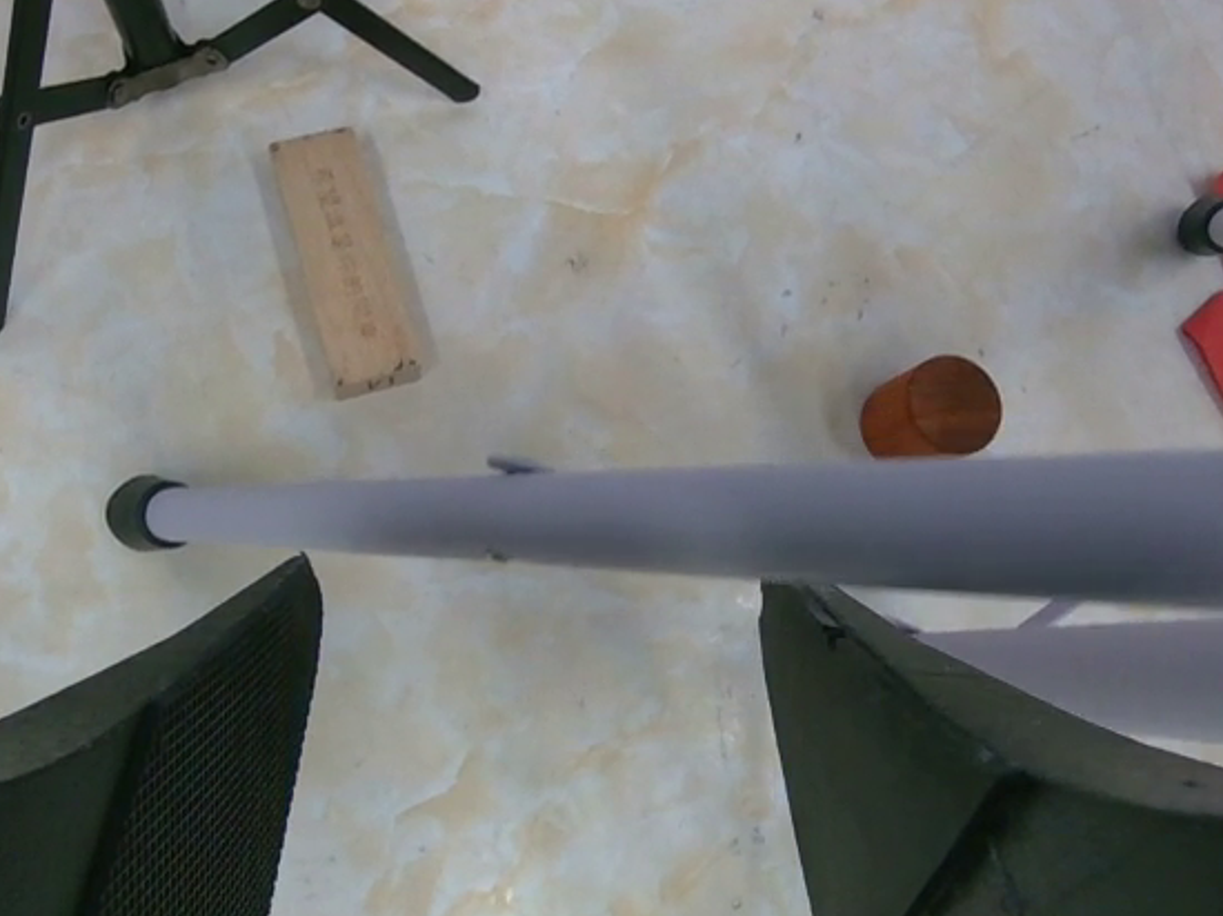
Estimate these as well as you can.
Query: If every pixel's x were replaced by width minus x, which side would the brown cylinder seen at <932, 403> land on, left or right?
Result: left
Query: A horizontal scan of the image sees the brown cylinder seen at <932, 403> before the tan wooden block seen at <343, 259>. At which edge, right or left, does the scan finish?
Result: left
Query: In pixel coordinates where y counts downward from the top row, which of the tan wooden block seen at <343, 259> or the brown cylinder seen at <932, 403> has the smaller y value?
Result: the tan wooden block
